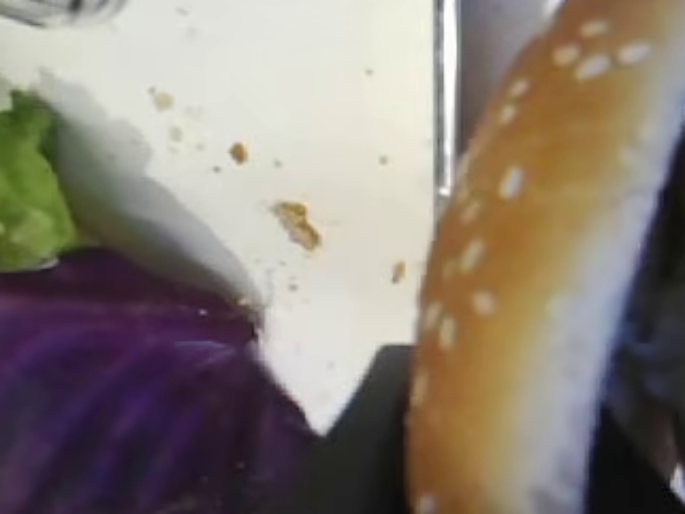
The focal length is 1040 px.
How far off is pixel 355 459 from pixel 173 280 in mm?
127

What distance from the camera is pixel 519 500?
0.073 m

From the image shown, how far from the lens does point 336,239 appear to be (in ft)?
0.669

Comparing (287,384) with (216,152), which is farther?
(287,384)

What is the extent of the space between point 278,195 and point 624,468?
0.125 metres

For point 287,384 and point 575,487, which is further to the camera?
point 287,384

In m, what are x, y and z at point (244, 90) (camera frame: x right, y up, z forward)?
(-0.018, 0.031, 0.196)

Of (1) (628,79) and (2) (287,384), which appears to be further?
(2) (287,384)

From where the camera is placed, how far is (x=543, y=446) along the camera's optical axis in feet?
0.238

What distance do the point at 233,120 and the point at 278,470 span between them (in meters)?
0.076

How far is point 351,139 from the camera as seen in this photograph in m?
0.190

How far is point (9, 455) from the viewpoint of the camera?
0.687 feet

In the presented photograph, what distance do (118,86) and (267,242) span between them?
4.2 cm

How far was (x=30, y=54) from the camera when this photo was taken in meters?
0.216

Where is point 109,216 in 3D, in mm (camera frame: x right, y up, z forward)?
(-48, 9, 228)

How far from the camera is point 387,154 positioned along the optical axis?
18.8 cm

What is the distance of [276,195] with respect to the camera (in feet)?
0.673

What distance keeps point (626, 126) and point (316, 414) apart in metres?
0.161

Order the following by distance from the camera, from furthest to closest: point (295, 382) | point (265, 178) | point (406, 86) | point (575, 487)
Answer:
point (295, 382) → point (265, 178) → point (406, 86) → point (575, 487)

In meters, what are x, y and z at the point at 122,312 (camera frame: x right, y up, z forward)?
(-0.041, -0.010, 0.208)

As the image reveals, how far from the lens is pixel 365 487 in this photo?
89mm

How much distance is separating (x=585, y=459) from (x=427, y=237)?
121mm

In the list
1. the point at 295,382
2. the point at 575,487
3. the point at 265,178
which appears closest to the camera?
the point at 575,487
